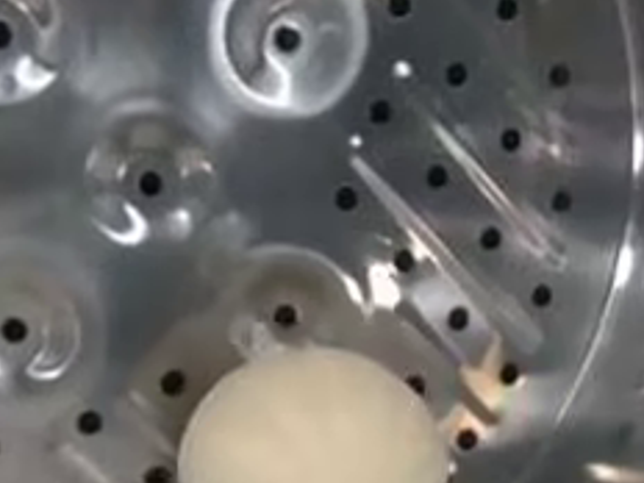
Operator: Kindly provide the distance between pixel column 112, row 104 and pixel column 295, row 1. I need it in millimeters. Just the number.
Robot: 54
Operator: Distance of pixel column 43, row 470 from the lens? I need it in millimeters. Just the number.
Robot: 238
Operator: So how far away from us is pixel column 295, row 1 in this picture? I need it in millimeters. Just the number.
Robot: 242
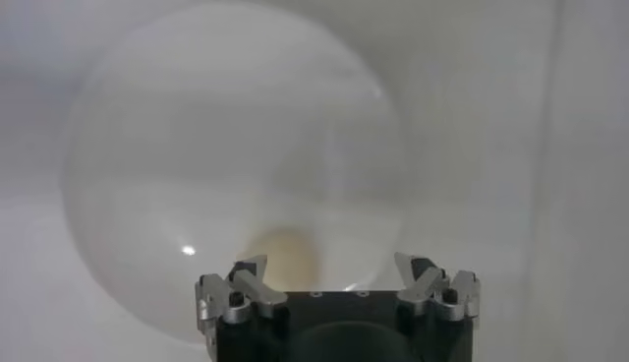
Operator: Kindly provide the distance between pixel column 604, row 244 and pixel column 565, row 16. I need it in millimeters. Just the number.
Robot: 275
Operator: Distance of pixel column 209, row 227 from the lens? I need it in millimeters. Just the number.
Robot: 310
Operator: So how far away from us is pixel column 329, row 160 in this picture? I need it in millimeters. Just the number.
Robot: 330
